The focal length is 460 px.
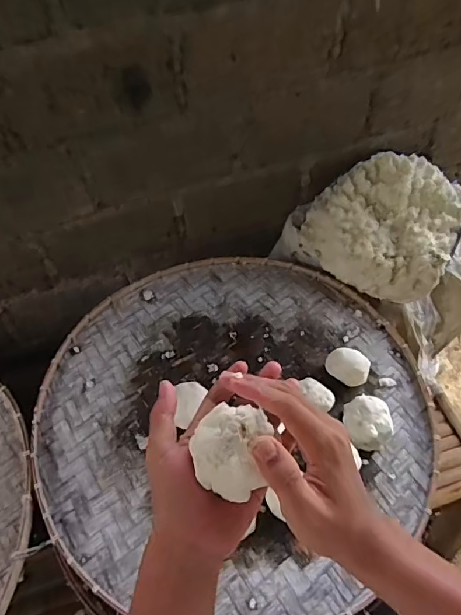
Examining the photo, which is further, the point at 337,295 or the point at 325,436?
the point at 337,295

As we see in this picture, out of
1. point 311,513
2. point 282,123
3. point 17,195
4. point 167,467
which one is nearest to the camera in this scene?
point 311,513

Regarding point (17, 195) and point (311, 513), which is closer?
point (311, 513)

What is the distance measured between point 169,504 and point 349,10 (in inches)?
34.32

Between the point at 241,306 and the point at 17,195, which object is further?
the point at 241,306

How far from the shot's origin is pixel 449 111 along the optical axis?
1119mm

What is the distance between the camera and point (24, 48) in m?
0.687

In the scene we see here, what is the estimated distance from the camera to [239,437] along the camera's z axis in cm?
35.5

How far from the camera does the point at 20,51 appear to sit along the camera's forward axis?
68.9cm

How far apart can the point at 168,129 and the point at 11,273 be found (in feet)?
1.568

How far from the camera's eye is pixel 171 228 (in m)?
1.103

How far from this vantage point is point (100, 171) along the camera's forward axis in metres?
0.901

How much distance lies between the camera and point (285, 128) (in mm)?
994

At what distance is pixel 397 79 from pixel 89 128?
663 mm

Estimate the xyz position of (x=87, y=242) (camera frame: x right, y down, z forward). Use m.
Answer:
(-0.329, -0.149, 1.046)

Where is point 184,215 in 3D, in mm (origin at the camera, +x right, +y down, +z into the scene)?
(-110, -218, 1084)

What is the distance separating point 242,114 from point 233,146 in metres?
0.074

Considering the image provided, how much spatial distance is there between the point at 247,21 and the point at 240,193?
379mm

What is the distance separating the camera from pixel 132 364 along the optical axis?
92.1cm

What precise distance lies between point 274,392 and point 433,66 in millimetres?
970

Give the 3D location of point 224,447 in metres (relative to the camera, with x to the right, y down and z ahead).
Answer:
(-0.004, 0.104, 0.348)

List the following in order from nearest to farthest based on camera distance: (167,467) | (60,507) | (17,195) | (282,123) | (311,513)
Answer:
1. (311,513)
2. (167,467)
3. (60,507)
4. (17,195)
5. (282,123)

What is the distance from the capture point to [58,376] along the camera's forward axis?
89.7 centimetres
